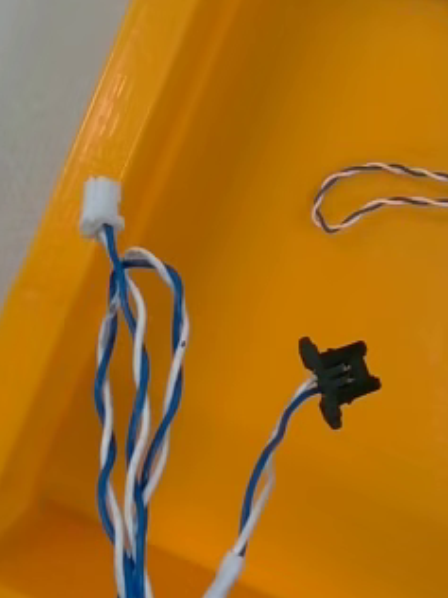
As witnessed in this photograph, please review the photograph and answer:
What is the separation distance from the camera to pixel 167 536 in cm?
25.4

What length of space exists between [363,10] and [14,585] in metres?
0.205

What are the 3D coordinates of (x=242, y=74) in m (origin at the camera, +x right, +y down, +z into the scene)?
(0.005, -0.072, 0.252)

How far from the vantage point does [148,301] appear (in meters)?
0.251

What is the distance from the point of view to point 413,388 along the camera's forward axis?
0.256m

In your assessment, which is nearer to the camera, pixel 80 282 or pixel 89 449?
pixel 80 282

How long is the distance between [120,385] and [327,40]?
0.130m

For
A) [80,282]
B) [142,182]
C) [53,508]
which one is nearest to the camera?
[80,282]

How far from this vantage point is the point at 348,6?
25.3 centimetres

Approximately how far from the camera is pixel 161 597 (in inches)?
8.78

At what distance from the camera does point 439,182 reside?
0.254 meters

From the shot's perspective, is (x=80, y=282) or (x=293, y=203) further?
(x=293, y=203)

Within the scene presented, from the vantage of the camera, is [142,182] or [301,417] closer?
[142,182]

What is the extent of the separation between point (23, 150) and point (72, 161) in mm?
73

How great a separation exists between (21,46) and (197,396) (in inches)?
5.13

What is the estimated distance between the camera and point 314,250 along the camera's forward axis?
254 millimetres

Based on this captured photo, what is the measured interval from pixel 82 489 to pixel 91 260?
0.101m

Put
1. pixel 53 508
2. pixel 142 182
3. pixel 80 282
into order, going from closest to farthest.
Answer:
pixel 80 282
pixel 142 182
pixel 53 508

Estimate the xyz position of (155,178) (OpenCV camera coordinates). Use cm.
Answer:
(-2.3, -3.9, 24.8)

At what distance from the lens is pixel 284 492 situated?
255mm

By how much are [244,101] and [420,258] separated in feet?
0.252

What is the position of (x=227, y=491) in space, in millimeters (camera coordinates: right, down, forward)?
(1, 66, 254)

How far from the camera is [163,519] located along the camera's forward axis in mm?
254
